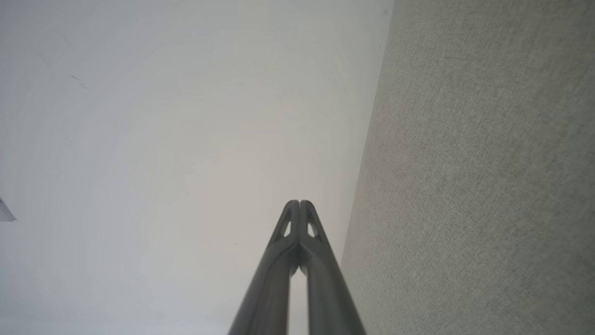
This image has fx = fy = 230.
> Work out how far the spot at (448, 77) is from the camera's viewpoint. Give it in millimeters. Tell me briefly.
Roughly 182 millimeters from the viewpoint.
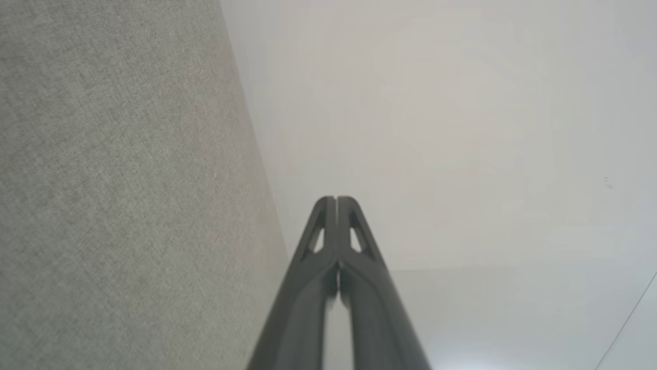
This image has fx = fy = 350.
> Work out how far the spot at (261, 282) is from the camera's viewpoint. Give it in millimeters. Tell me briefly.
Roughly 410 millimeters from the viewpoint.
